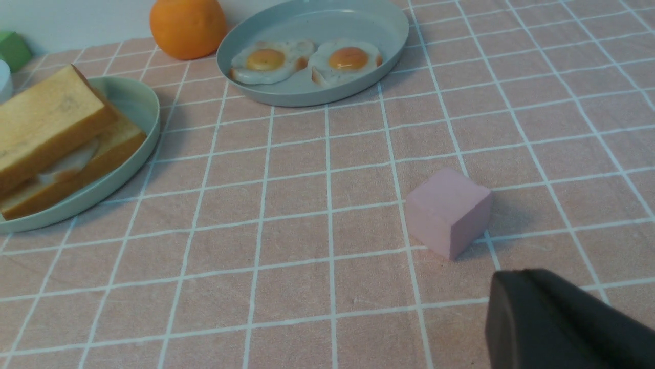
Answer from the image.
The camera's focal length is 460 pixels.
<question>Tell which is farther away: the point at <507, 46> or the point at <362, 186>.</question>
<answer>the point at <507, 46></answer>
<question>Please identify which of the point at <640, 310> and the point at <492, 153> is nearest the camera.</question>
<answer>the point at <640, 310></answer>
<question>what is distance of the point at <99, 177> to the camera</question>
<answer>37.3 centimeters</answer>
<question>Along the viewing direction, how far away is the point at <216, 34>?</question>
<answer>48.7 centimeters</answer>
